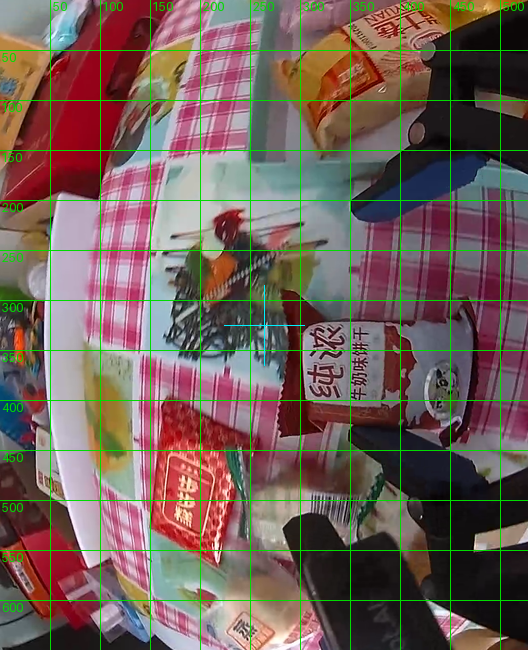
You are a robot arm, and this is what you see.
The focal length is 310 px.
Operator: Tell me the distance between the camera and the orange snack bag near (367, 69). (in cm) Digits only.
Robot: 8.8
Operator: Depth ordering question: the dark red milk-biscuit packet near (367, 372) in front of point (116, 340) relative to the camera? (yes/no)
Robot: Yes
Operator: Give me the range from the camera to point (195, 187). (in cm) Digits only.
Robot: 16.8
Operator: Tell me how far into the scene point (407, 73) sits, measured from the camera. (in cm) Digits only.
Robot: 8.4
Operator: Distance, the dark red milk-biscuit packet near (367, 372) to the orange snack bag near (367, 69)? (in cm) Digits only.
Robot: 11.8
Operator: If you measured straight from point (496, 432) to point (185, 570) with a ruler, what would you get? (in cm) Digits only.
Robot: 23.7
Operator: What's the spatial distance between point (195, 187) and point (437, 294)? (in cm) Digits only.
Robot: 14.1
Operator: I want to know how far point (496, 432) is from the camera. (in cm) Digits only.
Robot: 10.3
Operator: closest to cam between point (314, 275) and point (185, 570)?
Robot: point (314, 275)
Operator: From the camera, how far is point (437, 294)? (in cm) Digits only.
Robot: 11.7
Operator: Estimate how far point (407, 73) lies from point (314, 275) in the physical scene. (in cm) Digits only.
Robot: 10.3
